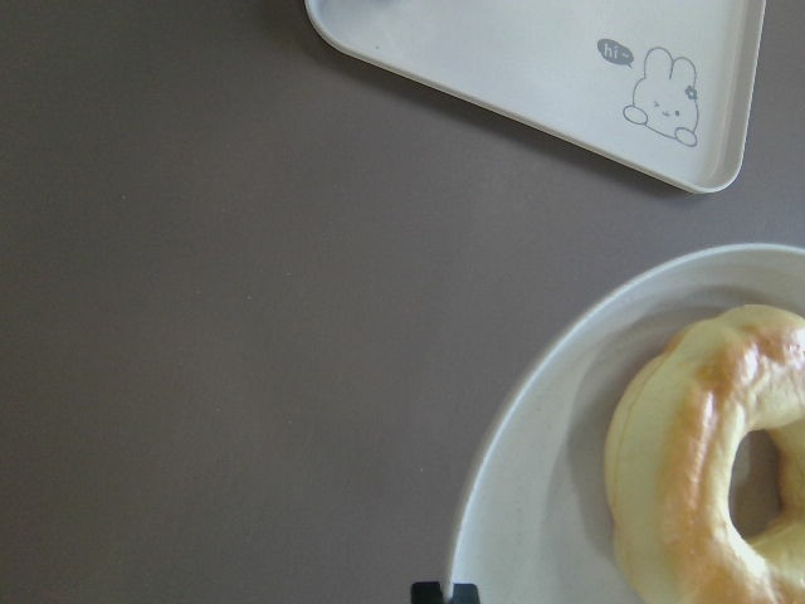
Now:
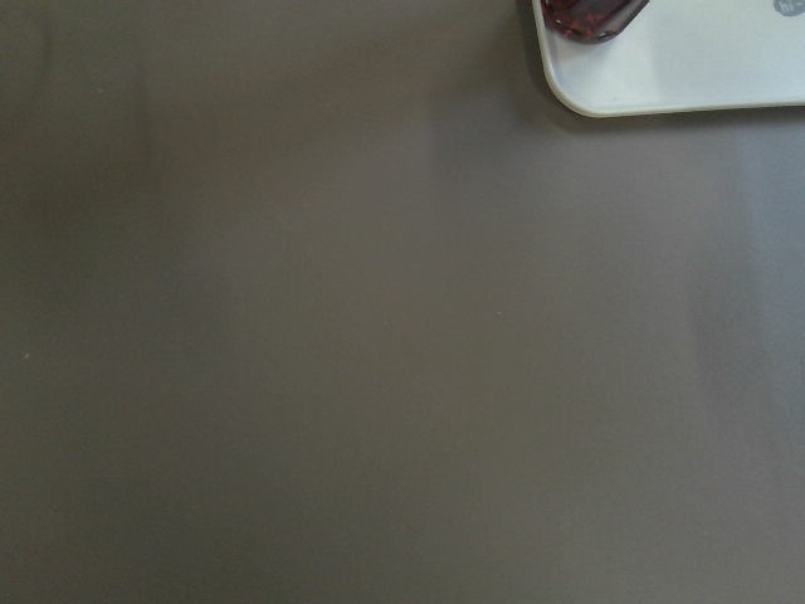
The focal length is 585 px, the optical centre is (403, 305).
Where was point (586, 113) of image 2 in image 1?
[336, 46]
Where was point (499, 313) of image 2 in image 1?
[127, 198]
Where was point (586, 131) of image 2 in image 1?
[329, 63]
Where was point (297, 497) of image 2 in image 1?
out of view
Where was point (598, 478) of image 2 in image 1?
[152, 425]
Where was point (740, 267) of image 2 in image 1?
[436, 274]
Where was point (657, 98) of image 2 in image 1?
[423, 68]
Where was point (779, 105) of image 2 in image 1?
[553, 134]
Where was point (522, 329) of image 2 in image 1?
[146, 225]
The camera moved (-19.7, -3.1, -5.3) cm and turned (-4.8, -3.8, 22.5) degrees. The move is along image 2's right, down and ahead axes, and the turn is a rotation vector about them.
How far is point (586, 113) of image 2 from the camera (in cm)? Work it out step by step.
In image 1: (336, 46)
Lens distortion: small
Corrected for the turn = (336, 46) rotated by (4.8, 3.8, -22.5) degrees = (266, 29)
Shift in x = 266 - 586 = -320 px
Pixels from centre = 266 - 403 = -137 px
Depth = (focal length * move right - pixels from centre * move ahead) / shift = (585 * (-19.7) - (-137) * (-5.3)) / (-320) = (-11524.5 - 726.1) / (-320) = -12250.6 / (-320) = 38.3 cm
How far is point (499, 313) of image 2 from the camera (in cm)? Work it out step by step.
In image 1: (127, 198)
Lens distortion: small
Corrected for the turn = (127, 198) rotated by (4.8, 3.8, -22.5) degrees = (141, 257)
Shift in x = 141 - 499 = -358 px
Pixels from centre = 141 - 403 = -262 px
Depth = (focal length * move right - pixels from centre * move ahead) / shift = (585 * (-19.7) - (-262) * (-5.3)) / (-358) = (-11524.5 - 1388.6) / (-358) = -12913.1 / (-358) = 36.1 cm
